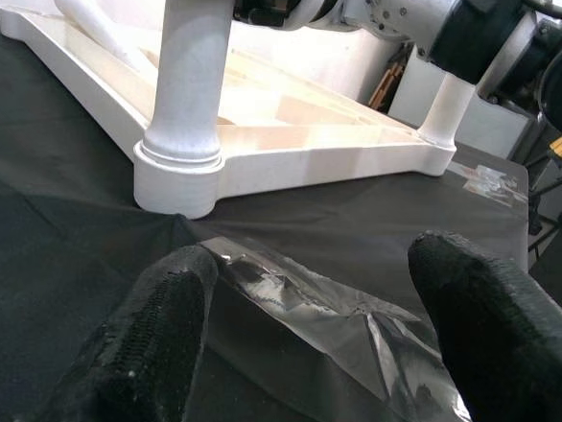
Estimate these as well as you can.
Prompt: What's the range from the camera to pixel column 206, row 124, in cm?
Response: Around 26.0 cm.

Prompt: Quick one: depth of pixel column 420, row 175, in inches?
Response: Roughly 19.9 in from the viewpoint.

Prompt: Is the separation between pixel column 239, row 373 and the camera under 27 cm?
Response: yep

